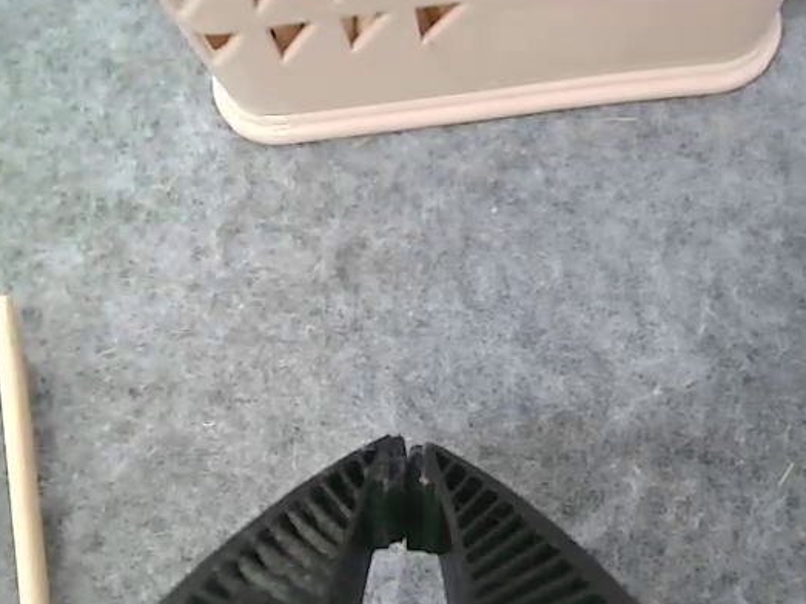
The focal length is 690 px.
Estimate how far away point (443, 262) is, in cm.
17.1
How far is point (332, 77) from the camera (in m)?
0.17
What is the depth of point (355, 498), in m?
0.11
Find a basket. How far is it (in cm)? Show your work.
Position in the image: (481, 93)
Opposite edges: (204, 60), (771, 60)
Size in pixels = 771 - 204 = 567 px
Actual size: about 13.6 cm
Distance from the camera = focal length * actual size / size in pixels = 690 * 13.6 / 567 = 16.6 cm
